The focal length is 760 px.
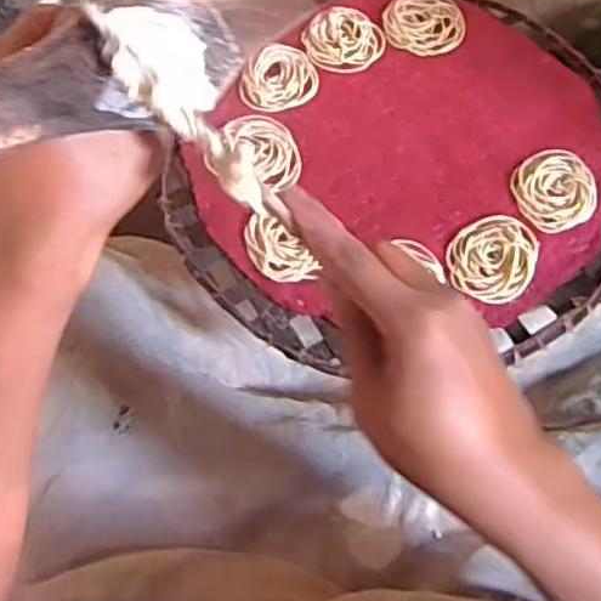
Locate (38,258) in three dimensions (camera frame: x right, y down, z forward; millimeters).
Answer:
(-118, -22, 361)

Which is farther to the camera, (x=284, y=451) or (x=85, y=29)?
(x=284, y=451)

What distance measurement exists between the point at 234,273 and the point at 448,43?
11.45 inches

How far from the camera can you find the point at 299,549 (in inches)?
21.12

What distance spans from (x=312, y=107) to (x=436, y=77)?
4.54 inches

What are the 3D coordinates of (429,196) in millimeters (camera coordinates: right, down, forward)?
(105, -86, 599)

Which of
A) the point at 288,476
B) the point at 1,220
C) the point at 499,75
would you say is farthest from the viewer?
the point at 499,75

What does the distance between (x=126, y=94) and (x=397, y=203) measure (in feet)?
1.041

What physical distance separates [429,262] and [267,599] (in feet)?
0.822

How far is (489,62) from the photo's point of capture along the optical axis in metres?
0.649

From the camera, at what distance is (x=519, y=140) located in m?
0.615

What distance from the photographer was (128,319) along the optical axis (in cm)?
60.6

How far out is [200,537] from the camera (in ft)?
1.746

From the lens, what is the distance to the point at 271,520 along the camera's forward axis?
0.542 m

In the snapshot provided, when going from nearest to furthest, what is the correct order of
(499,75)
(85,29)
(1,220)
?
(85,29), (1,220), (499,75)

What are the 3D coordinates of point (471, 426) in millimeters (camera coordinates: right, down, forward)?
(71, 50, 317)

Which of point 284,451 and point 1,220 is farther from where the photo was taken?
point 284,451

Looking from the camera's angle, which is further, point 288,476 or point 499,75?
point 499,75

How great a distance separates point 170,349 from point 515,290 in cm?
26.9

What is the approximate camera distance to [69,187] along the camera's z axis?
0.355 m

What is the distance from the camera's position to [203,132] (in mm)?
324

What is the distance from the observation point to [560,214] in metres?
0.580

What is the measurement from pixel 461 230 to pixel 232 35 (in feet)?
0.875
